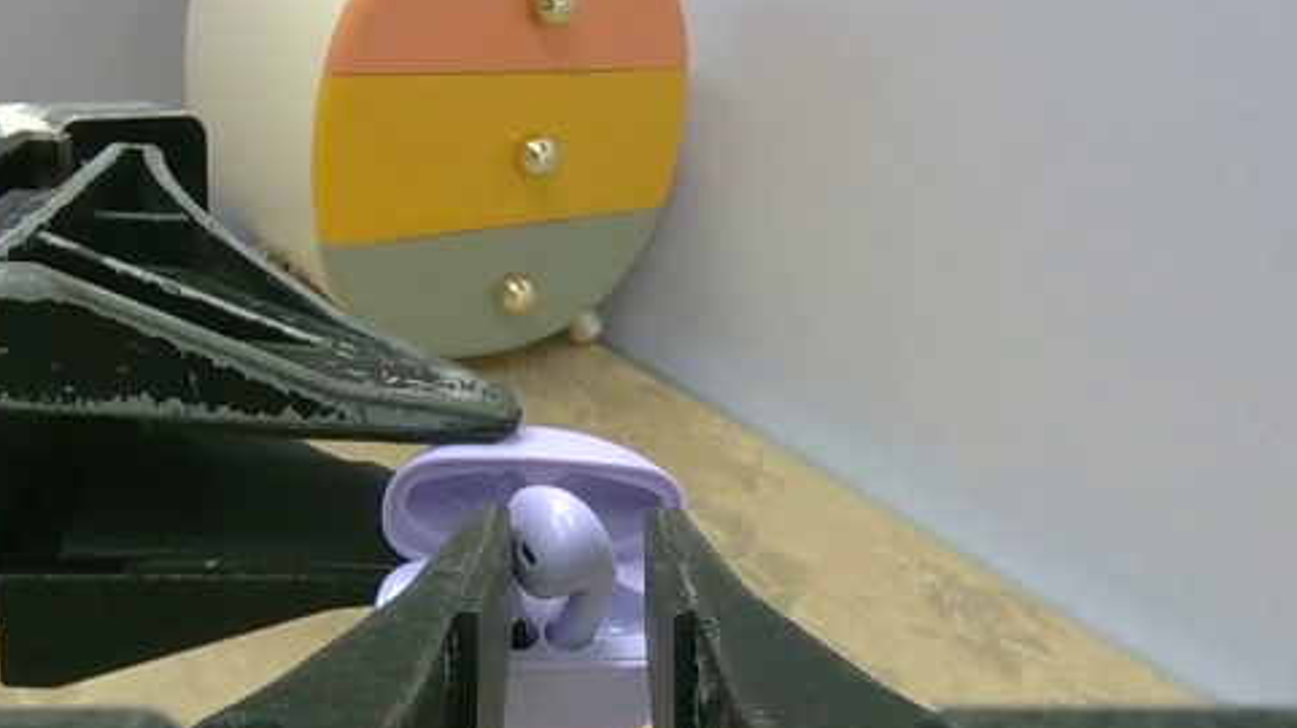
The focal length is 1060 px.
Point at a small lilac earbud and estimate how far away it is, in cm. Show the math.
Position in the image: (564, 556)
Edge pixels: (559, 489), (572, 648)
Apparent size = √((572 - 559)² + (648 - 489)²) = 160 px
Real size ≈ 2.3 cm
Depth = focal length × real size / apparent size = 1060 × 2.3 / 160 = 15.2 cm
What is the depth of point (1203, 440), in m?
0.476
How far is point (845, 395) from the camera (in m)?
0.599
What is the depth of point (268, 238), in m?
0.572
